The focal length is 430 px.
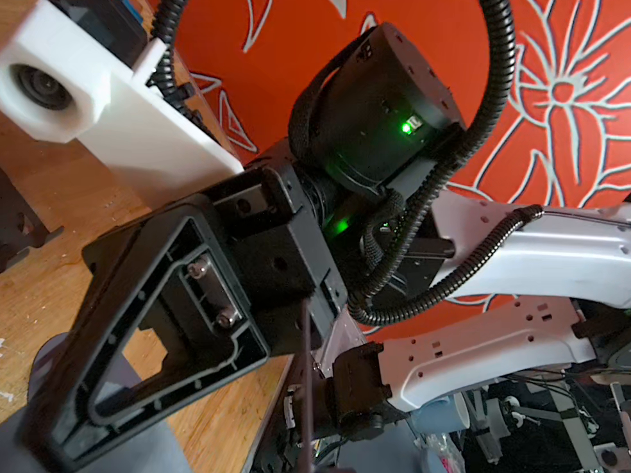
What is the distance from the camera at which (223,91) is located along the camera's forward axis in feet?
2.420

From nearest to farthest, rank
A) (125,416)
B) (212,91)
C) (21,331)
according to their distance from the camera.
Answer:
(125,416) → (21,331) → (212,91)

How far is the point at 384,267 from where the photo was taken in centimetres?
23.8

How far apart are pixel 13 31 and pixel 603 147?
2.358 ft

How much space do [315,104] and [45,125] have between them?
0.411 feet

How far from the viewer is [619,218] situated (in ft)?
1.108

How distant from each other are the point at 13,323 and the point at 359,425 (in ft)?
1.164

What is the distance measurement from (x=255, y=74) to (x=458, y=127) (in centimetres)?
56.2

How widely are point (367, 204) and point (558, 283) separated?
185 millimetres

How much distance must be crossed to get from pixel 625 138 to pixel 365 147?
1.914 feet

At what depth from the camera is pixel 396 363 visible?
1.583 feet

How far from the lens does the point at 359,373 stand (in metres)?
0.506

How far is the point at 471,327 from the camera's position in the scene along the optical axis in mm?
461

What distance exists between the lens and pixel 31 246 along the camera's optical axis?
1.032 feet

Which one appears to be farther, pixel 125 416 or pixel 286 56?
pixel 286 56

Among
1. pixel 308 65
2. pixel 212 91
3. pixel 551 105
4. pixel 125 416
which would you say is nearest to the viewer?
pixel 125 416

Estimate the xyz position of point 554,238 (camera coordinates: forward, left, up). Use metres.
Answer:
(0.306, -0.166, -0.002)

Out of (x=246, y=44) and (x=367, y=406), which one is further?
(x=246, y=44)

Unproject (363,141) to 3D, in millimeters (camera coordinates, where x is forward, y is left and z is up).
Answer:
(217, -24, 44)

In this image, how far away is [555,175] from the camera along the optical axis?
665mm

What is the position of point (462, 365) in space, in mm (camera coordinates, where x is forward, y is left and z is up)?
(448, -151, -125)

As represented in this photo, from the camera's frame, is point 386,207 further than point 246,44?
No

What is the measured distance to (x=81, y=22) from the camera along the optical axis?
140 millimetres
